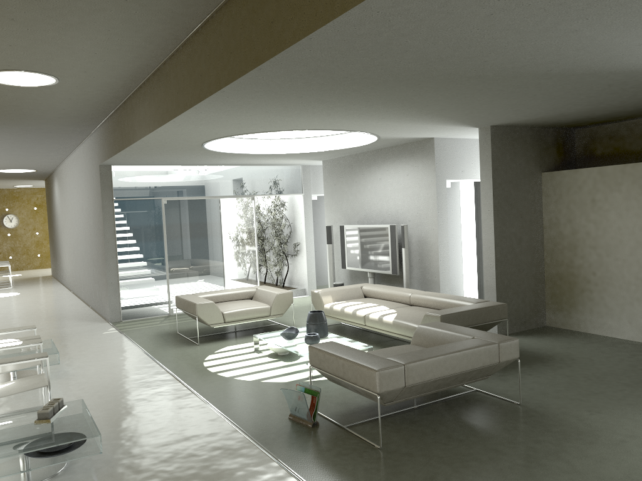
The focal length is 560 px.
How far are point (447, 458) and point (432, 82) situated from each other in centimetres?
283

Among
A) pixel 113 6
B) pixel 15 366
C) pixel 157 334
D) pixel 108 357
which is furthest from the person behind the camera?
pixel 157 334

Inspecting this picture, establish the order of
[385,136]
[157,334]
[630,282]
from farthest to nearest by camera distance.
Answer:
1. [157,334]
2. [385,136]
3. [630,282]

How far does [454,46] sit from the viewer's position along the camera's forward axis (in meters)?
3.46

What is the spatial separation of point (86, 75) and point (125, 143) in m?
1.58

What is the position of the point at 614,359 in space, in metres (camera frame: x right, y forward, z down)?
(3.10, 5.87, 1.26)

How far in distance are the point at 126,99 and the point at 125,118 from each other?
1.06 feet

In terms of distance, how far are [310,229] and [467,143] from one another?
13.8 ft

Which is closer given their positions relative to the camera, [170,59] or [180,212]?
[170,59]

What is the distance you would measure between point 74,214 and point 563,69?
37.4 feet

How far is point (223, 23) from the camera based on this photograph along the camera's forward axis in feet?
13.7

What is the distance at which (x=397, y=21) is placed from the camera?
2.96 m

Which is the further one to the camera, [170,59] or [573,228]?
[573,228]

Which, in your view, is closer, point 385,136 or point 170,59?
point 170,59

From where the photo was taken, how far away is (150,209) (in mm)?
9854

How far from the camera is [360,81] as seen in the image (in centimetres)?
429

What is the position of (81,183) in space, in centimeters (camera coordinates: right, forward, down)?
(-488, 1135, -117)

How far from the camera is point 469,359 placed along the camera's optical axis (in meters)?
4.37

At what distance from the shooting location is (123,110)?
745 centimetres

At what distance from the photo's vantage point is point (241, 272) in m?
10.7

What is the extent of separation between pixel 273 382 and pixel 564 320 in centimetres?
413

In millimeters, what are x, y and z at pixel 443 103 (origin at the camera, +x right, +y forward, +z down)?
(1178, 5343, -1323)

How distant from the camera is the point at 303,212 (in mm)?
11448
